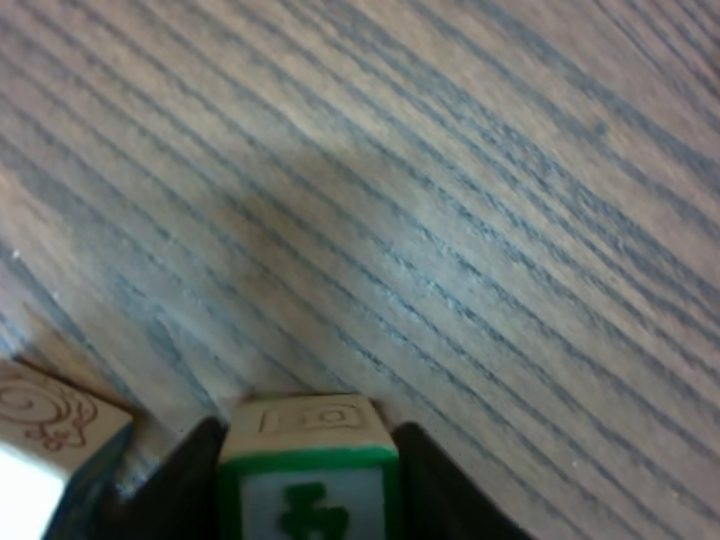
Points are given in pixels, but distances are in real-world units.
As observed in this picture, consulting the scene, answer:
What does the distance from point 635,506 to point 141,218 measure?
0.130m

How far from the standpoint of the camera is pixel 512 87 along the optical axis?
0.113 meters

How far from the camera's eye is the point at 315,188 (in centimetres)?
10.7

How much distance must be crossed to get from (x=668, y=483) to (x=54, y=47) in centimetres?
17.0

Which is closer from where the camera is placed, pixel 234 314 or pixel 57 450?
pixel 57 450

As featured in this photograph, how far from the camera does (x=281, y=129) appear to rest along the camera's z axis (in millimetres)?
106

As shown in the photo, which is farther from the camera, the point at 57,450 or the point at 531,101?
the point at 531,101

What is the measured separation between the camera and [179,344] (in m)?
0.103

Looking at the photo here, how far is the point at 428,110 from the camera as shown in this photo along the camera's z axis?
0.364 feet

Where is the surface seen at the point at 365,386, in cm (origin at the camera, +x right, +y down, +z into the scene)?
(0.1, 2.6, 10.9)

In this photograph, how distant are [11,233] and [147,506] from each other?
0.072m

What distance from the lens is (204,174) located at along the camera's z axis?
104 millimetres

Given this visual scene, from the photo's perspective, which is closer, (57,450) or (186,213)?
(57,450)

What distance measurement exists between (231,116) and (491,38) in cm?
6.2

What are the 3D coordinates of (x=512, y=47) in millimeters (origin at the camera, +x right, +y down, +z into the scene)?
(35, -51, 114)

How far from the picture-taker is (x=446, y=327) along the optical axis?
0.364 feet

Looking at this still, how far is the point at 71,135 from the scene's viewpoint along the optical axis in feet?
0.328
